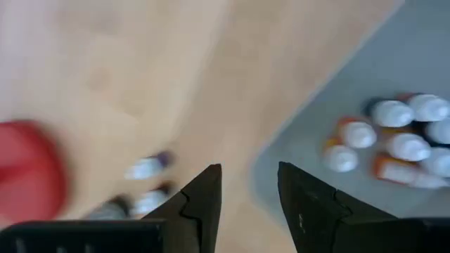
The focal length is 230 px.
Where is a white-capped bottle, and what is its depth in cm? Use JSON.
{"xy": [434, 164], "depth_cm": 16.5}
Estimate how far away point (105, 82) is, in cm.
24.2
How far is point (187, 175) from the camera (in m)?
0.240
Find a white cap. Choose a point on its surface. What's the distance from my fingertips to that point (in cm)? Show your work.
Where the fingertips would meet: pixel (248, 168), depth ≈ 11.0 cm
White cap: pixel (392, 114), depth ≈ 17.3 cm
Ahead = object depth - fingertip depth = 17.3 - 11.0 = 6.3 cm
Right of the fingertips ≈ 11.7 cm
Down from the fingertips ≈ -3.0 cm
Straight-line distance = sqrt(ahead^2 + right^2 + down^2) = sqrt(6.3^2 + 11.7^2 + (-3.0)^2) = 13.6 cm
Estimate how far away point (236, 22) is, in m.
0.196
